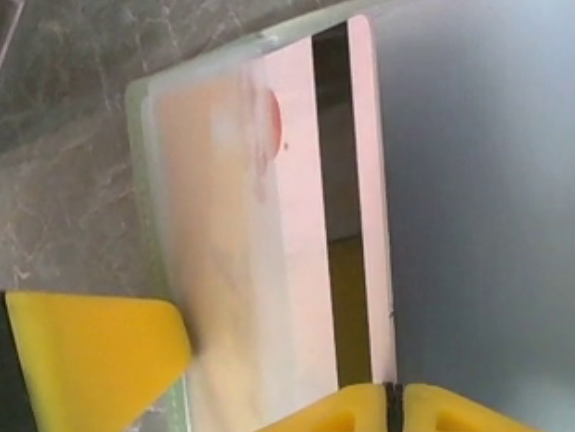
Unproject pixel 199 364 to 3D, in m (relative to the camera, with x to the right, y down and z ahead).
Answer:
(-0.020, 0.034, 0.179)

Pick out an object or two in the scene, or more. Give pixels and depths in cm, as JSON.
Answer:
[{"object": "whitish card", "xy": [236, 249], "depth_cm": 15.5}]

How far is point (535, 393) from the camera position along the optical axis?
0.111m

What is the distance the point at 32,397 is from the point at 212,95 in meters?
0.068

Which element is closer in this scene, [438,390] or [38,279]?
[438,390]

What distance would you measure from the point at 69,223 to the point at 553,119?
0.162 meters

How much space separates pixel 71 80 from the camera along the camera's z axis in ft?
0.709

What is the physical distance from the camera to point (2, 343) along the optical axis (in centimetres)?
13.8

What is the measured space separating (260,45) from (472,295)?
0.226 ft

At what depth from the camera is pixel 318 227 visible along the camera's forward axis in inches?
4.97

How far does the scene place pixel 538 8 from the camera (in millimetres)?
102

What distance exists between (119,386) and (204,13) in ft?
0.265

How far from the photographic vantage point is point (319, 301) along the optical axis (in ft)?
0.423

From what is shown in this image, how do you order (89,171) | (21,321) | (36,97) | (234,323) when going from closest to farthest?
1. (21,321)
2. (234,323)
3. (89,171)
4. (36,97)

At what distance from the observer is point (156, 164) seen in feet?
0.611

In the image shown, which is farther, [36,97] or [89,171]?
[36,97]

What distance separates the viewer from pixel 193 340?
0.586 feet

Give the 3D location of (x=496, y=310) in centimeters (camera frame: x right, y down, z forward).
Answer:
(3.3, 1.5, 11.5)
